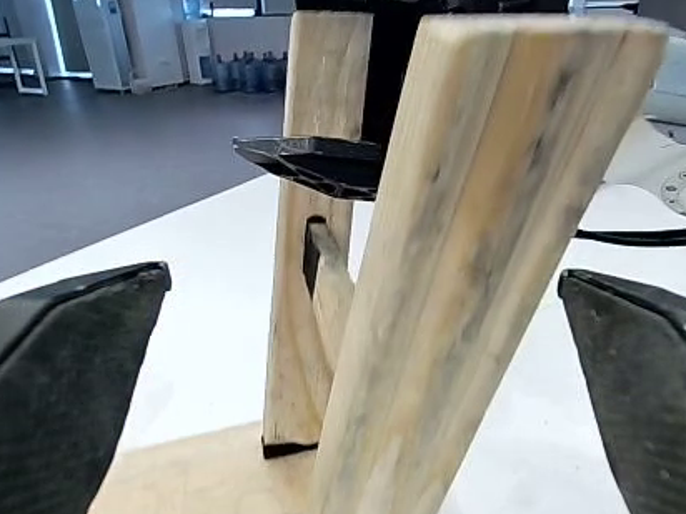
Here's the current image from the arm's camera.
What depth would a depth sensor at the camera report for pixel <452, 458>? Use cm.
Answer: 12.4cm
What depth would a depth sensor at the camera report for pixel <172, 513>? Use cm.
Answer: 24.3cm
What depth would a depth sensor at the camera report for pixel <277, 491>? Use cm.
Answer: 24.9cm
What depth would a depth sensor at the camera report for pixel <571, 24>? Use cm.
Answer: 7.5cm
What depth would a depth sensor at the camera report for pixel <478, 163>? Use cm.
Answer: 8.5cm
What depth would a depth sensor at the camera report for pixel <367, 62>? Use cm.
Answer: 20.5cm
